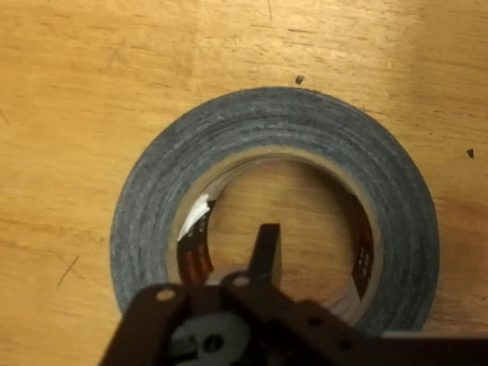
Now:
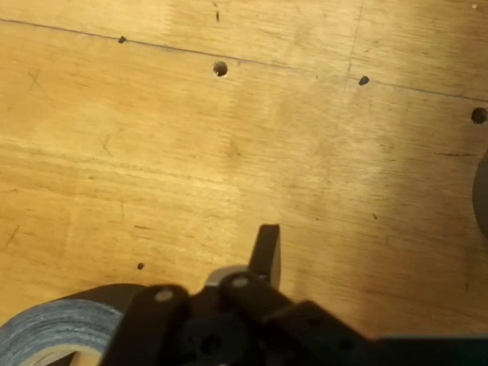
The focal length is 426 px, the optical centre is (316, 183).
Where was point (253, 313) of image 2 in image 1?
on the gripper
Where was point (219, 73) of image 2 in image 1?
out of view
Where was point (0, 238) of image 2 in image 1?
[99, 56]
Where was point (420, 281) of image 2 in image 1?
out of view
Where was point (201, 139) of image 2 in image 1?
out of view
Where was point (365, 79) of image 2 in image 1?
out of view
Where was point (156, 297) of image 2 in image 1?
on the gripper
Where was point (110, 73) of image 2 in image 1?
out of view
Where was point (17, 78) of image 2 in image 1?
out of view
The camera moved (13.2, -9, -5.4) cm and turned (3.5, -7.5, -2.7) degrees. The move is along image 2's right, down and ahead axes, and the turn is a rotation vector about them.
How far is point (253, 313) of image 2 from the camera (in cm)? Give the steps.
Match in image 1: it moves with the camera, so can't triangulate
Depth: about 10.1 cm
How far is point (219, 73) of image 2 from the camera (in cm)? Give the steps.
Match in image 1: out of view, so can't triangulate
Depth: about 26.7 cm
